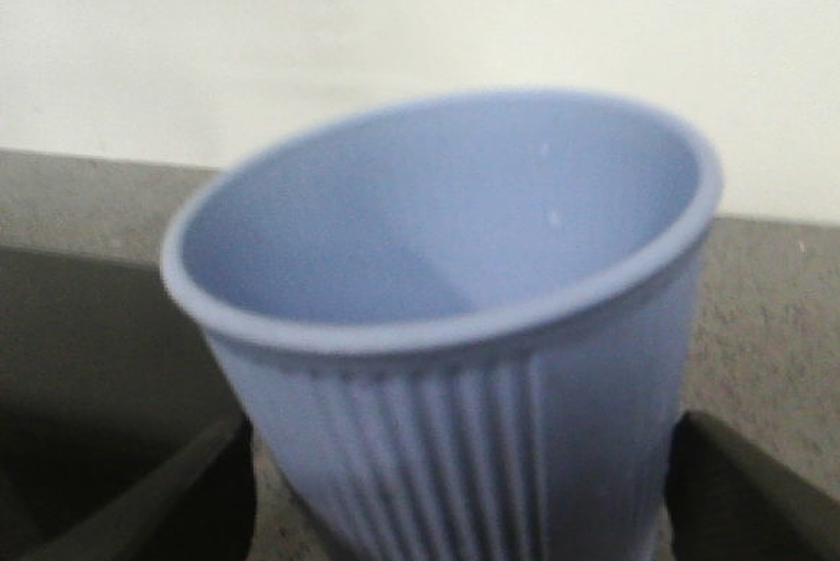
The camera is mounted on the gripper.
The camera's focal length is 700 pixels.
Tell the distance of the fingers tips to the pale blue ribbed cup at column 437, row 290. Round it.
0.03 meters.
